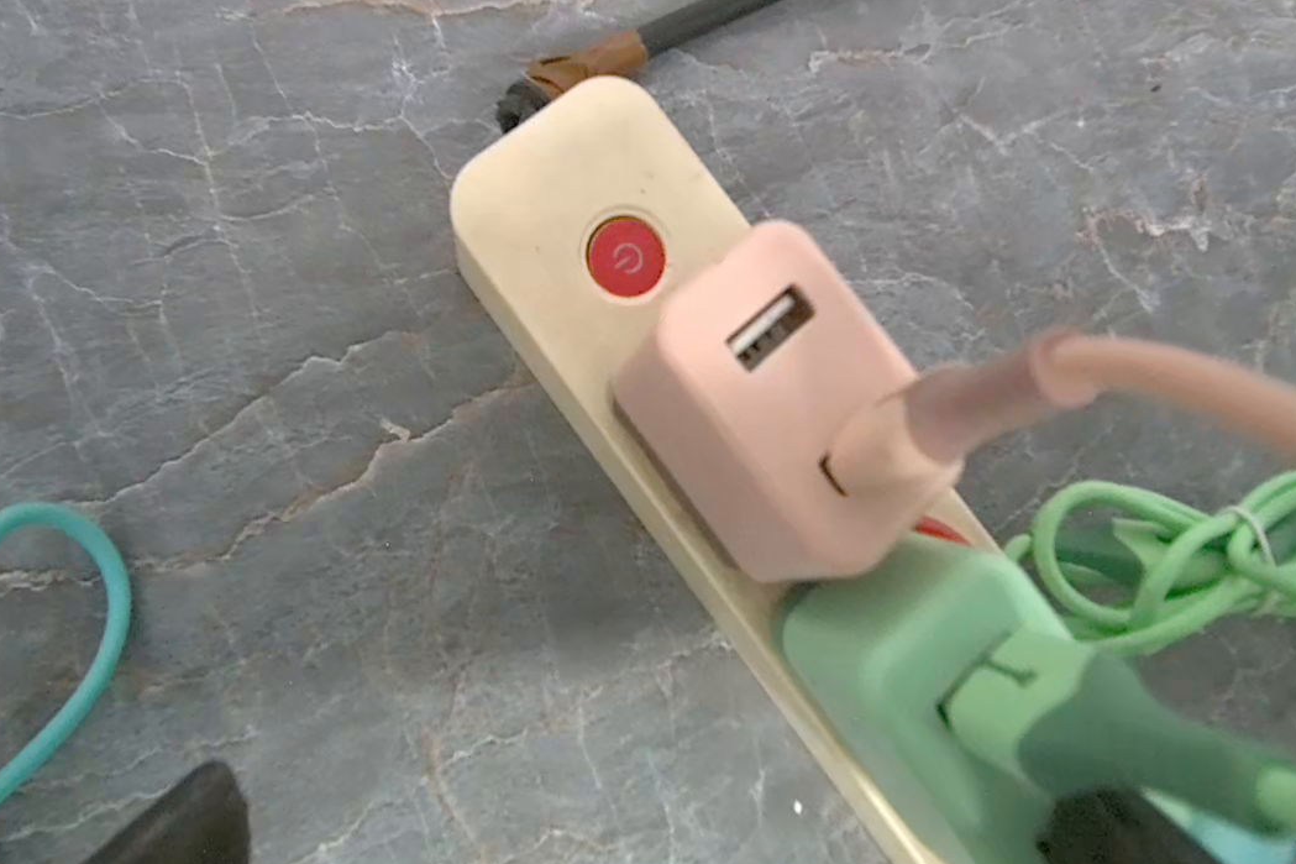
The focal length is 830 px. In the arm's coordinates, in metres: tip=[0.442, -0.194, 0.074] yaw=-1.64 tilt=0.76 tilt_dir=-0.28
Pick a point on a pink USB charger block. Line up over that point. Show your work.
Pink USB charger block: pixel (770, 357)
Going straight down, the gripper lands at: (576, 701)
Gap right in the image ≈ 0.015 m
Gap up in the image ≈ 0.047 m
Image right, in the arm's axes = (cos(yaw), sin(yaw)) = (cos(-1.64), sin(-1.64)) = (-0.069, -0.998)
Image up, in the arm's axes = (-sin(yaw), cos(yaw)) = (0.998, -0.069)
Move = gap right · image right + gap up · image up = 0.015 · (-0.069, -0.998) + 0.047 · (0.998, -0.069) = (0.046, -0.018) m
Target = tip + move = (0.442, -0.194) + (0.046, -0.018) = (0.488, -0.212) m
Length of the move = √(0.046² + (-0.018)²) = 0.049 m
Already lined up (within 0.02 m)? 0.049 ≥ 0.02, so no
